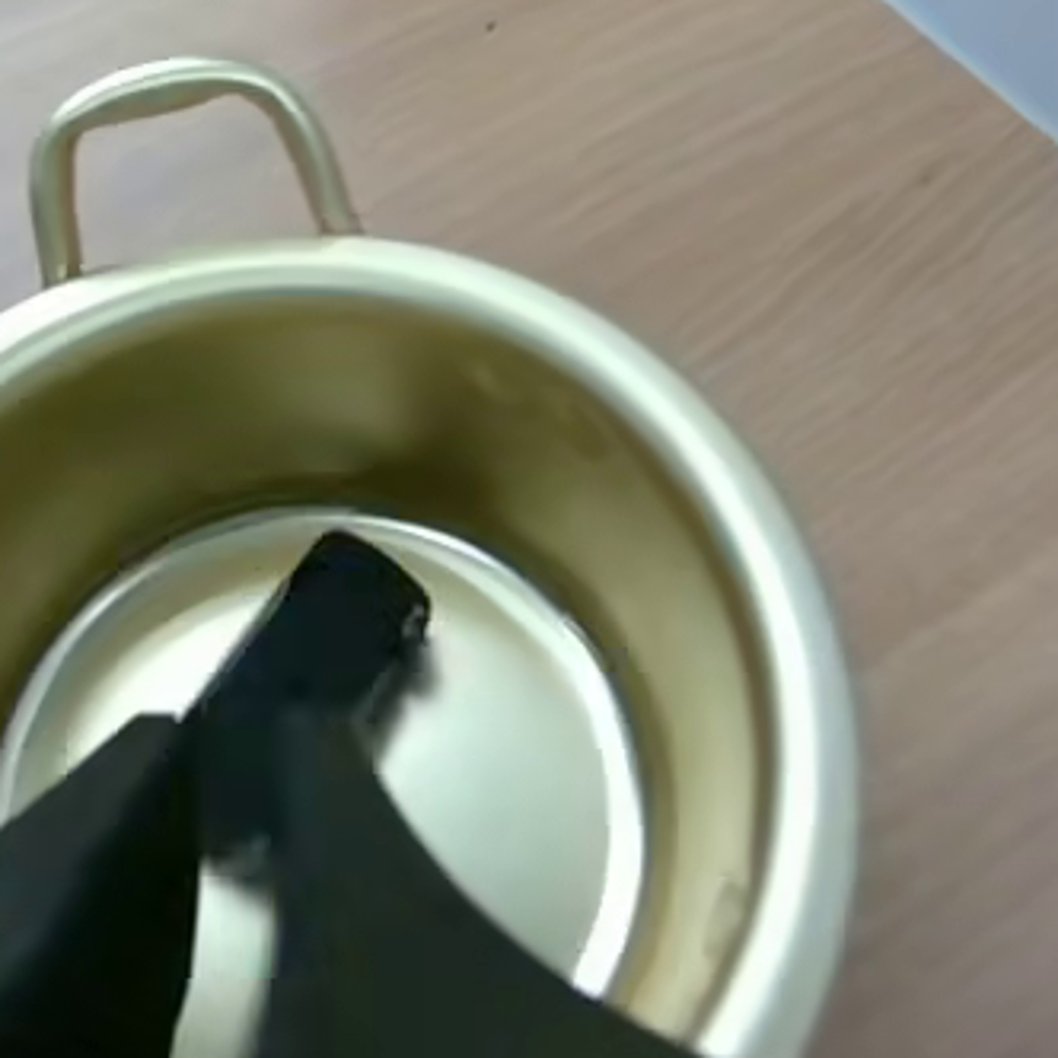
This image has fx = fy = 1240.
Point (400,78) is 0.000 meters above the table.
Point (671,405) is 0.076 meters above the table.
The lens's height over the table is 0.238 meters.
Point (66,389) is 0.065 meters above the table.
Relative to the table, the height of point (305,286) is 0.074 meters.
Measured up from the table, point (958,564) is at 0.000 meters.
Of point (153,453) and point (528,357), point (153,453) is lower.
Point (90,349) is 0.069 meters above the table.
